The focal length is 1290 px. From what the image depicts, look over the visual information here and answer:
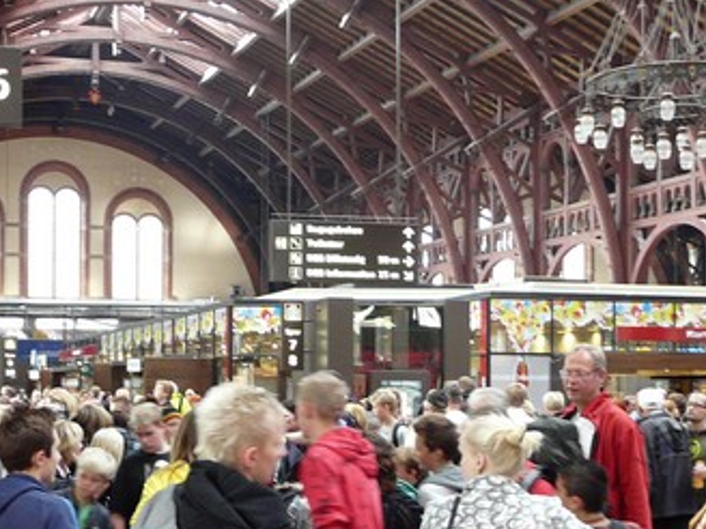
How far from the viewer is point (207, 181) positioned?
45.6 meters

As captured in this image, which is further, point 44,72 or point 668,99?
point 44,72

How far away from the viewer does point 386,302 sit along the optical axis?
17.1 meters

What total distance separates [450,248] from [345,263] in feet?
53.0

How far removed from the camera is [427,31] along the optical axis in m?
29.5

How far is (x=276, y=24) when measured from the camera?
31.4m

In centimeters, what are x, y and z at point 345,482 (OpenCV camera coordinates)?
(-2, 63, 370)

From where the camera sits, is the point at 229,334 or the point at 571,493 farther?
the point at 229,334

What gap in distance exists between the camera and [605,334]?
16145mm

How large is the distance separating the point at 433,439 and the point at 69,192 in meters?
41.3

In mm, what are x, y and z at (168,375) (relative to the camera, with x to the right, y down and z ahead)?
(-2823, 1698, 19489)

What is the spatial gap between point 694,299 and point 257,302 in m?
6.02

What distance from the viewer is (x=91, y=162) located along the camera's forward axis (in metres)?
44.6

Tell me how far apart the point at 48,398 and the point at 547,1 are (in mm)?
17146

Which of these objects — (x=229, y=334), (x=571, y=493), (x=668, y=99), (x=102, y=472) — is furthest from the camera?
(x=229, y=334)

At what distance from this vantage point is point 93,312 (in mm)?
42431

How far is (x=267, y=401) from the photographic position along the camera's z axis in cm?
283

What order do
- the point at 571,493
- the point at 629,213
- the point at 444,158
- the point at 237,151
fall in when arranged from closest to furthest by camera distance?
the point at 571,493 < the point at 629,213 < the point at 444,158 < the point at 237,151

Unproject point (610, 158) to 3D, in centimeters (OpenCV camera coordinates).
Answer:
(518, -212, 2696)

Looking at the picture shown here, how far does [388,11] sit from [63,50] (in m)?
14.6

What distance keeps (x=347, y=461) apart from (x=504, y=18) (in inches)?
902

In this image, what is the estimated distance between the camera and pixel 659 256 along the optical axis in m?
28.8

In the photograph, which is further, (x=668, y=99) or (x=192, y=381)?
(x=192, y=381)
